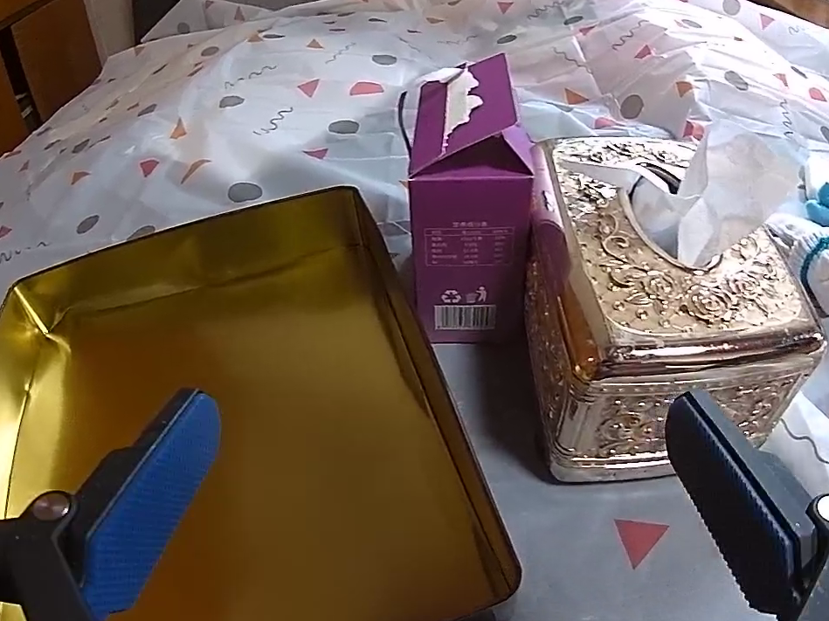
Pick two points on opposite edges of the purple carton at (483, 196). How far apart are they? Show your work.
True size ≈ 5.8 cm
Edges: (408, 200), (531, 195)
Size in the image = √((531 - 408)² + (200 - 195)²) = 123 px
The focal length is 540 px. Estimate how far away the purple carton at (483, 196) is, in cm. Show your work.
Distance = focal length × true size / size in the image = 540 × 5.8 / 123 = 25.5 cm
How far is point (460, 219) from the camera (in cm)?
25.8
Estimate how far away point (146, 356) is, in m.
0.311
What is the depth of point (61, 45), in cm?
114.0
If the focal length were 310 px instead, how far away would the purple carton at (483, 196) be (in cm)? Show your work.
Distance = focal length × true size / size in the image = 310 × 5.8 / 123 = 14.6 cm
